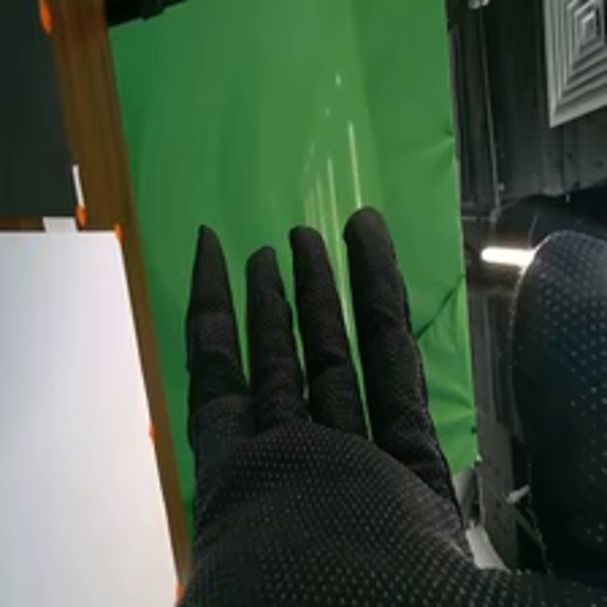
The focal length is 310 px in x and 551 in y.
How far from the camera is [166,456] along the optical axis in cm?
47.4

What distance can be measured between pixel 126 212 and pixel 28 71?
0.527ft

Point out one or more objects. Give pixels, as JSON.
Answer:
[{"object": "glowing white lamp", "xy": [508, 256]}]

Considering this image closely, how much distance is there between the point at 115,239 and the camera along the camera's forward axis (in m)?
0.41

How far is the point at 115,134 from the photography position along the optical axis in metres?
0.44

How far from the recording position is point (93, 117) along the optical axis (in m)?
0.39

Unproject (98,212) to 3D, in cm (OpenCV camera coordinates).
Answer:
(-26.1, -6.3, 38.2)

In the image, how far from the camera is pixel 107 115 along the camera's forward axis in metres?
0.42

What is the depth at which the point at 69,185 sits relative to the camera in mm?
336

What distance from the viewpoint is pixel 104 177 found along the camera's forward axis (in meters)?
0.40

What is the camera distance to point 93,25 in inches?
16.25

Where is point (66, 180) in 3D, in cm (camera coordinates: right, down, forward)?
(-26.3, -7.5, 33.2)

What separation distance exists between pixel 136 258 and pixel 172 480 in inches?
7.95

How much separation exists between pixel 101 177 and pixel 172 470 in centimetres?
26.4
